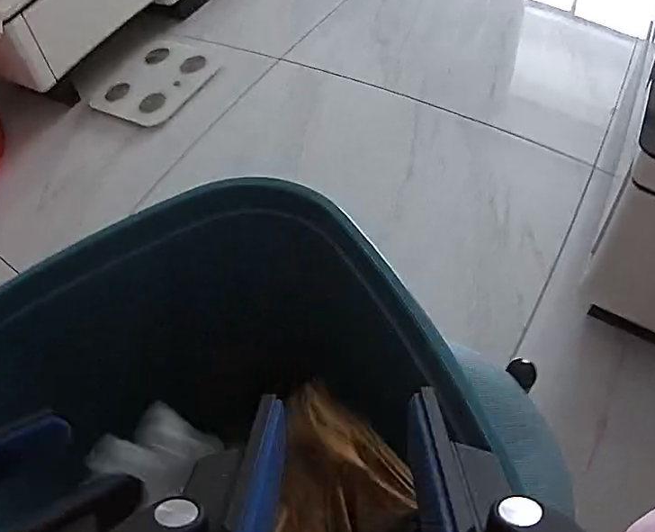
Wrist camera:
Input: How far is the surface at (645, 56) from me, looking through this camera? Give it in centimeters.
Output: Approx. 124.9 cm
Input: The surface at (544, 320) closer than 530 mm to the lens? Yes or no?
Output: No
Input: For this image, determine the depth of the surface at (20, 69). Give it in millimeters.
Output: Approx. 1186 mm
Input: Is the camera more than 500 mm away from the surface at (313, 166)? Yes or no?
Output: Yes
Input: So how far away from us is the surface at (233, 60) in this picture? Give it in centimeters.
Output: Approx. 134.7 cm
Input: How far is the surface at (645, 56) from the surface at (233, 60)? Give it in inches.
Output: Approx. 43.8 in
